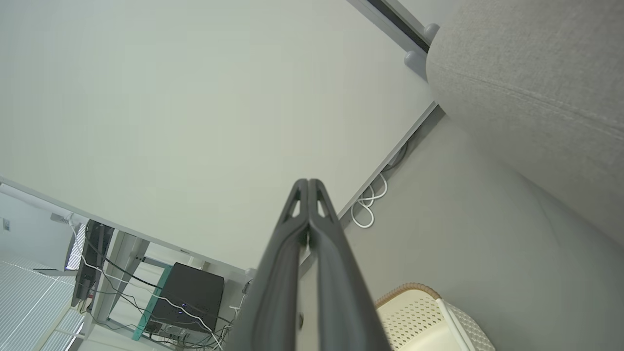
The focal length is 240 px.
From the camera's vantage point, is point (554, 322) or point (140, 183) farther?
point (140, 183)

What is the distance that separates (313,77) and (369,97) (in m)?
0.173

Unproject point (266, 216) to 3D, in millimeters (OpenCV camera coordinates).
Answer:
(-157, 153, 855)

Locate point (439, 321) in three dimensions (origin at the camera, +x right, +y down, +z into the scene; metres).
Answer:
(0.258, 0.295, 0.465)

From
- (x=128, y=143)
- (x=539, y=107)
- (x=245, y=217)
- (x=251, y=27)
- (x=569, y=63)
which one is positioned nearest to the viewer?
(x=569, y=63)

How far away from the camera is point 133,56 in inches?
22.48

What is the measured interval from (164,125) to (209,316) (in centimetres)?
170.2

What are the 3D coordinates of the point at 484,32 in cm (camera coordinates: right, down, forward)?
(19.9, -16.2, 26.1)

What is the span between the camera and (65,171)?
2.283 feet

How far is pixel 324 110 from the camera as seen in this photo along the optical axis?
2.263 feet

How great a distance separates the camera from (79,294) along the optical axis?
3.829 ft

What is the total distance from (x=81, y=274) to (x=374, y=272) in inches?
53.96

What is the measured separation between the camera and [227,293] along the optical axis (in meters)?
2.011

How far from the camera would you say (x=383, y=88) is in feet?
2.223

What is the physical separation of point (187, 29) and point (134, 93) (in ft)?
0.734

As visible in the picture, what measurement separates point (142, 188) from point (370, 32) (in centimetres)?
81.6

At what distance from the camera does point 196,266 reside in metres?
2.162

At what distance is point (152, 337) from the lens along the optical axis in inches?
63.08

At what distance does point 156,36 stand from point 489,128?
2.307 ft

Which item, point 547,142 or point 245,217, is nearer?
point 547,142

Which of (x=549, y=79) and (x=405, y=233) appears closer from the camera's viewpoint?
(x=549, y=79)

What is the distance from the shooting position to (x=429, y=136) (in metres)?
0.774

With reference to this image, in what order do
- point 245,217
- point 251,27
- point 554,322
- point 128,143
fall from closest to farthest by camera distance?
1. point 554,322
2. point 251,27
3. point 128,143
4. point 245,217
